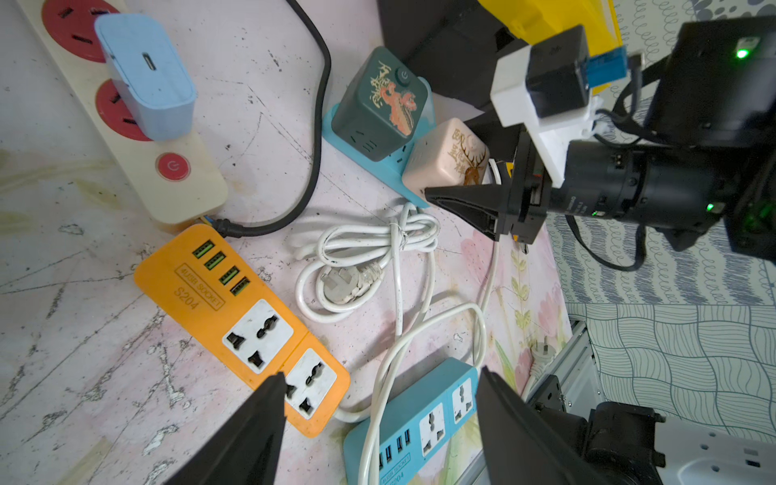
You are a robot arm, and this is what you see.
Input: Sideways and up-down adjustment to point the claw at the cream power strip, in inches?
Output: left: 5.1 in; up: 1.8 in
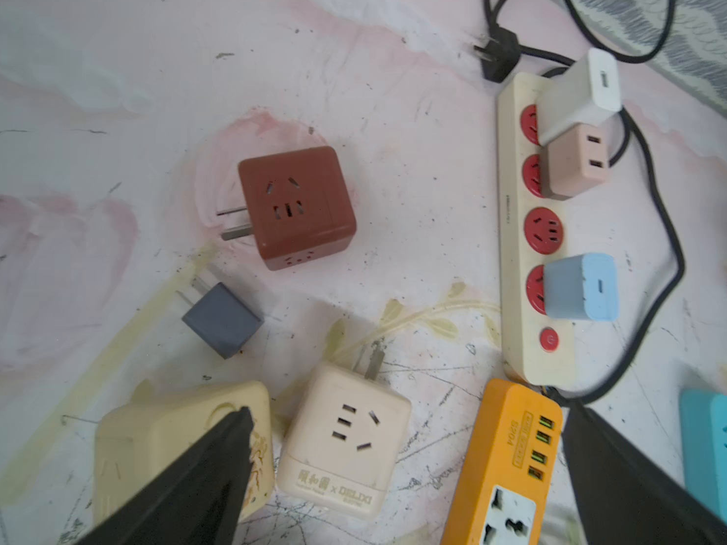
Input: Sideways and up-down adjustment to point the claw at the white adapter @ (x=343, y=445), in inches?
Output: left: 1.4 in; down: 3.0 in
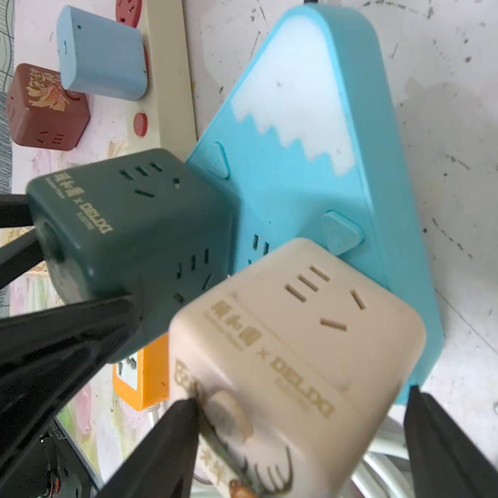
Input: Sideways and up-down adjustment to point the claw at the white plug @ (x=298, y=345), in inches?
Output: left: 0.0 in; up: 0.9 in
